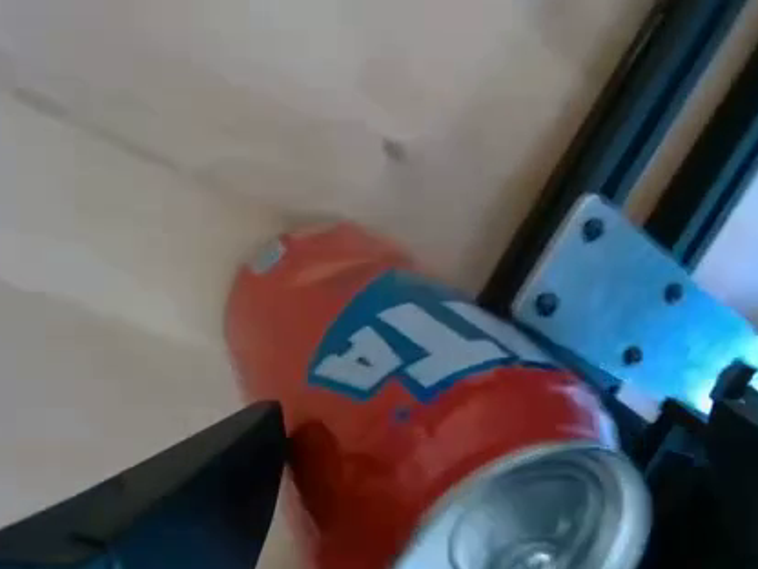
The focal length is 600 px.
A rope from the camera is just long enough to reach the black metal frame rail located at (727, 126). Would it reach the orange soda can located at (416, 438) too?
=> Yes
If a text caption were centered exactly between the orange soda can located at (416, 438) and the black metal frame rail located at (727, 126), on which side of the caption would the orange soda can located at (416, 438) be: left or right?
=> Left
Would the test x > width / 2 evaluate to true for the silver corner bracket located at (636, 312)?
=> Yes
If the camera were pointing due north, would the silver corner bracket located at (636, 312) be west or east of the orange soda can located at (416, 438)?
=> East
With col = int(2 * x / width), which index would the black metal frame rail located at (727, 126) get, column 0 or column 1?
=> Column 1
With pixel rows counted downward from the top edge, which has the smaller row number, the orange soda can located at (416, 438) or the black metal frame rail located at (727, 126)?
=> The black metal frame rail
